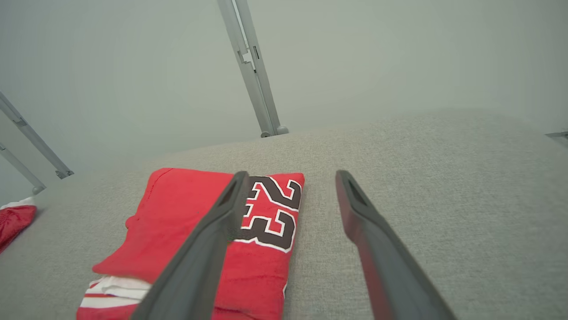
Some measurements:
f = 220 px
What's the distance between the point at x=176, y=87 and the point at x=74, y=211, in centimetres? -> Close to 47.6 centimetres.
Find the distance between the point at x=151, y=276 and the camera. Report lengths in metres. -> That's 0.197 metres.
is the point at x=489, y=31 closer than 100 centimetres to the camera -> yes
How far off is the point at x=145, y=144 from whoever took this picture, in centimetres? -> That's 87.6 centimetres.
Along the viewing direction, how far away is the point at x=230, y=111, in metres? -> I'd say 0.751 metres.
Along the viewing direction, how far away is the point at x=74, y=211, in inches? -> 15.0 inches from the camera.
